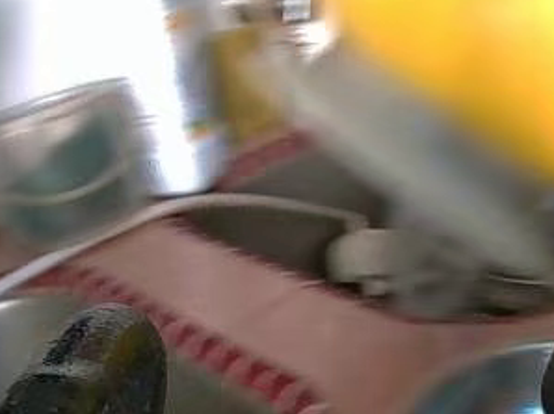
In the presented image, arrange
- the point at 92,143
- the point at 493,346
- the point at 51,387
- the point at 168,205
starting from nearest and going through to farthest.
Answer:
the point at 51,387, the point at 493,346, the point at 92,143, the point at 168,205

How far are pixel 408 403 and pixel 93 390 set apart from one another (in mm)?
265

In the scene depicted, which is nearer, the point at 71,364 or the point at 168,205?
the point at 71,364

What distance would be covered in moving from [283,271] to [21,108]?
257mm

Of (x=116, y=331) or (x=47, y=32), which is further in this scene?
(x=47, y=32)

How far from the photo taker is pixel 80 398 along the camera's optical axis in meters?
0.073

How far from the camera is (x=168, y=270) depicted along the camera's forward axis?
0.481m

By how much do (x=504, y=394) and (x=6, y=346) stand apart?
0.347 m

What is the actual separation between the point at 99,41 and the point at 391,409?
14.19 inches

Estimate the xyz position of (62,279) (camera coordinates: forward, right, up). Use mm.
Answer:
(501, -144, -49)

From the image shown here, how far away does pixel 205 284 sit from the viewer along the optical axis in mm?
455

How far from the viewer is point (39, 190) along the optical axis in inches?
19.38

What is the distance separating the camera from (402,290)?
2.137ft

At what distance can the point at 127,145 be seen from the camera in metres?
0.540

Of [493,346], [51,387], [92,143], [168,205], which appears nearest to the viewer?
[51,387]

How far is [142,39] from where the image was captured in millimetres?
546

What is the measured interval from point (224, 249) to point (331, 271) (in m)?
0.224

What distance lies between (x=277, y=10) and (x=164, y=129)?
17.2 centimetres

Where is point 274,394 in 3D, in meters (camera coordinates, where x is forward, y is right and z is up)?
(0.351, -0.002, -0.090)

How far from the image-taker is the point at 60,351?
8.5 cm

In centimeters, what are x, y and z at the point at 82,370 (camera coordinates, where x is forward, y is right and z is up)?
(8.0, -2.1, -1.8)

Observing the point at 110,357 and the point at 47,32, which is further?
the point at 47,32

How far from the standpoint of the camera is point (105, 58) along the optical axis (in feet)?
1.839
